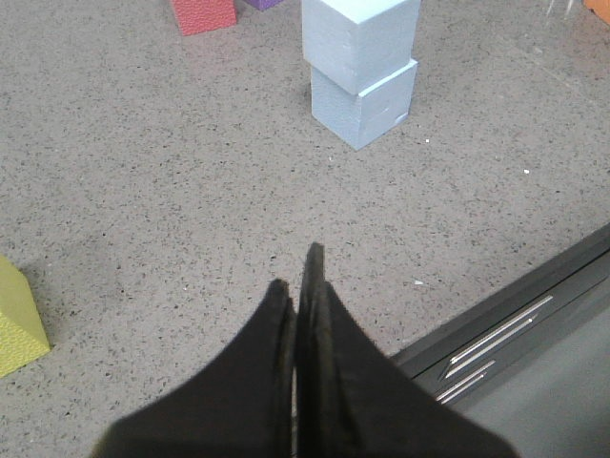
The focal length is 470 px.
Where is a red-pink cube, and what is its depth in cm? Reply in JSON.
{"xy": [197, 16], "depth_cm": 48.6}
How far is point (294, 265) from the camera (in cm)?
33.0
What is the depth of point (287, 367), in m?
0.091
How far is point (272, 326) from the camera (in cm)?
9.4
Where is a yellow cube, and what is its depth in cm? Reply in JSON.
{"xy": [24, 343], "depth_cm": 27.9}
